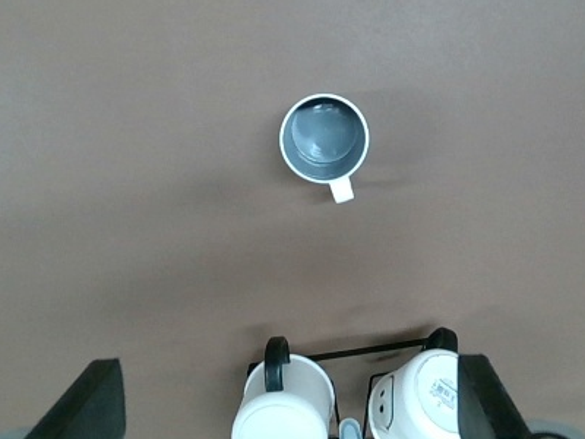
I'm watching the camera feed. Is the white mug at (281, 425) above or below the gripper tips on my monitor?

below

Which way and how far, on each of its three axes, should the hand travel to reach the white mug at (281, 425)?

left: 29 millimetres / down: 220 millimetres / forward: 325 millimetres

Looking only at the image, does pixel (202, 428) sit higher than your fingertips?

no

